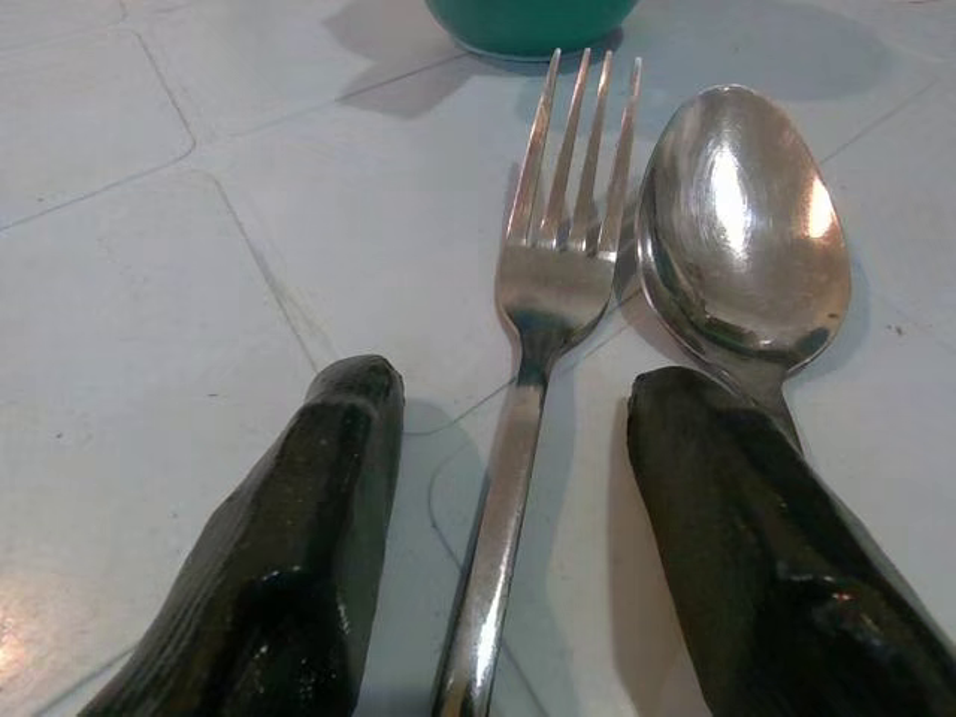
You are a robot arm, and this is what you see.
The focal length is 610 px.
A gripper closing on the spoon at (744,265) needs an opening of about 41 mm.
From the viewpoint of this photo, the fork is 120 mm away.
Judging by eye, the spoon at (744,265) is 114 mm from the camera.
